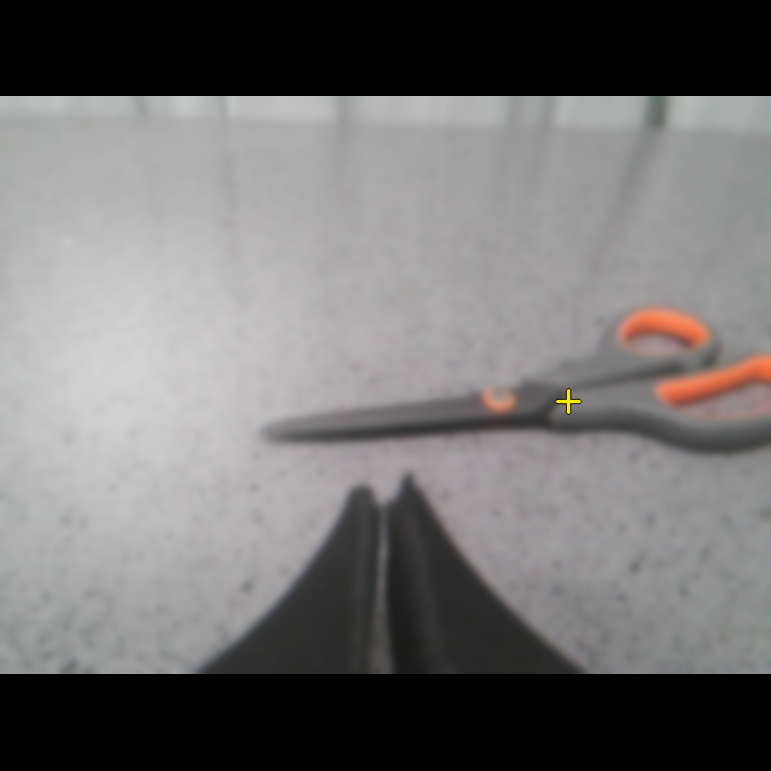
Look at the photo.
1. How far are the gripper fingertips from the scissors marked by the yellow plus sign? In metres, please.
0.114
